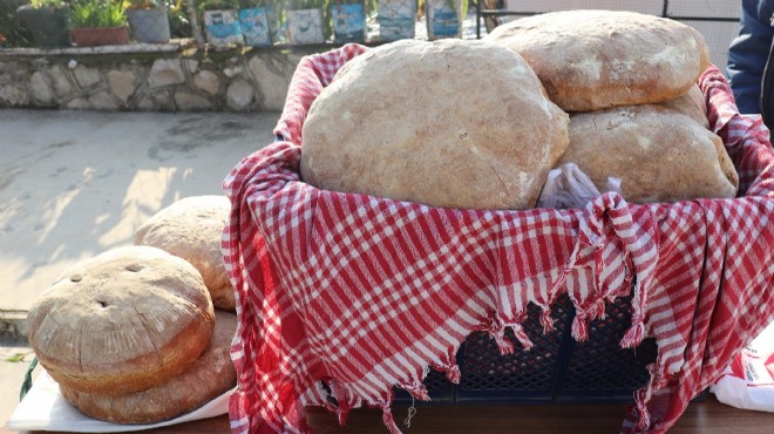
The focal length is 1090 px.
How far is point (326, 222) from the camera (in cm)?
136.7
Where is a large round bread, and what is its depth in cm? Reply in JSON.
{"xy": [434, 127], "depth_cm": 140.7}
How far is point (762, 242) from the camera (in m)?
1.356
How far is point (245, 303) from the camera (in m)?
1.495
